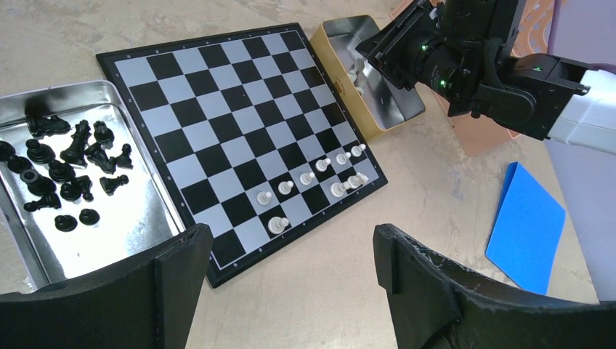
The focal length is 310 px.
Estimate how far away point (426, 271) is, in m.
0.09
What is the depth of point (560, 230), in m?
0.63
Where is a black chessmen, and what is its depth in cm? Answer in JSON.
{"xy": [110, 183], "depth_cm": 31.1}
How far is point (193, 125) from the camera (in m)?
0.36
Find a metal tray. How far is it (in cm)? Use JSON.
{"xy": [62, 254], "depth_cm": 28.3}
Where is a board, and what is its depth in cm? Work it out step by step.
Pixel: (238, 112)
Endpoints: (200, 37), (300, 235)
Span in pixels = √((300 − 200)² + (235 − 37)²) = 222 px
True span ≈ 28.0 cm
Distance = focal length × true span ÷ span in pixels = 310 × 28.0 ÷ 222 = 39.1 cm
